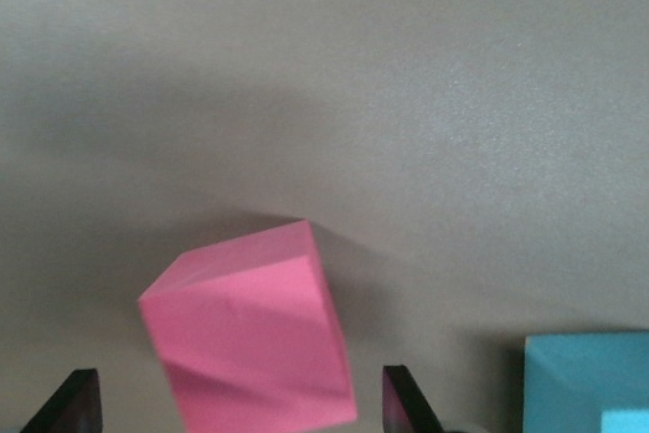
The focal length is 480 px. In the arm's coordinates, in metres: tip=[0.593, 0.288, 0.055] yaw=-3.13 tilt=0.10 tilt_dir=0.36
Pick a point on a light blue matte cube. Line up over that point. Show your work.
Light blue matte cube: pixel (596, 386)
Going straight down, the gripper lands at: (243, 374)
Gap right in the image ≈ 0.123 m
Gap up in the image ≈ -0.008 m
Image right, in the arm's axes = (cos(yaw), sin(yaw)) = (cos(-3.13), sin(-3.13)) = (-1.000, -0.012)
Image up, in the arm's axes = (-sin(yaw), cos(yaw)) = (0.012, -1.000)
Move = gap right * image right + gap up * image up = 0.123 * (-1.000, -0.012) + (-0.008) * (0.012, -1.000) = (-0.123, 0.007) m
Target = tip + move = (0.593, 0.288) + (-0.123, 0.007) = (0.470, 0.295) m
Distance to move = sqrt((-0.123)^2 + 0.007^2) = 0.123 m
Lined up before moving (within 0.02 m)? 0.123 >= 0.02, so no
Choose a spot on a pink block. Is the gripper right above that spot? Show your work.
Pink block: pixel (240, 315)
Going straight down, the gripper lands at: (243, 374)
Gap right in the image ≈ 0.000 m
Gap up in the image ≈ 0.024 m
Image right, in the arm's axes = (cos(yaw), sin(yaw)) = (cos(-3.13), sin(-3.13)) = (-1.000, -0.012)
Image up, in the arm's axes = (-sin(yaw), cos(yaw)) = (0.012, -1.000)
Move = gap right * image right + gap up * image up = 0.000 * (-1.000, -0.012) + 0.024 * (0.012, -1.000) = (0.000, -0.024) m
Target = tip + move = (0.593, 0.288) + (0.000, -0.024) = (0.593, 0.264) m
Distance to move = sqrt(0.000^2 + (-0.024)^2) = 0.024 m
Lined up (within 0.02 m)? 0.024 >= 0.02, so no
